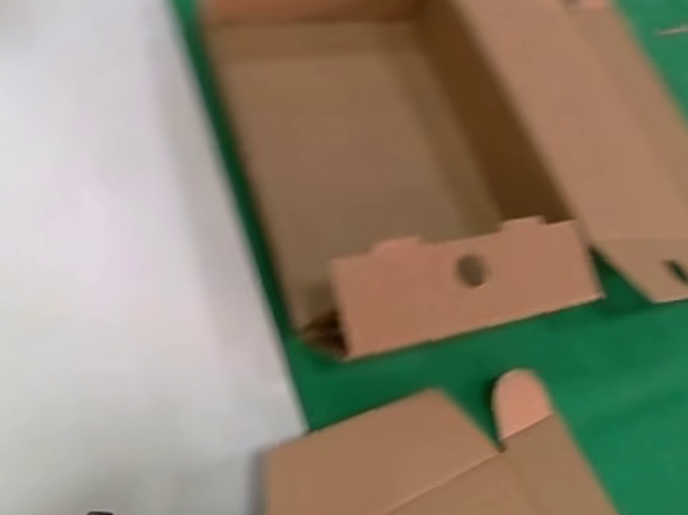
Between the point at (422,215) and the point at (386,288), the greater distance from the camera belongs to the point at (422,215).
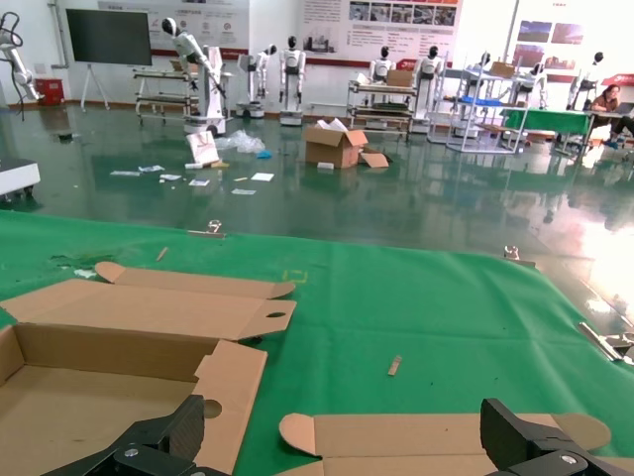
Between the point at (265,119) and the point at (459,33), the greater distance from the camera belongs to the point at (265,119).
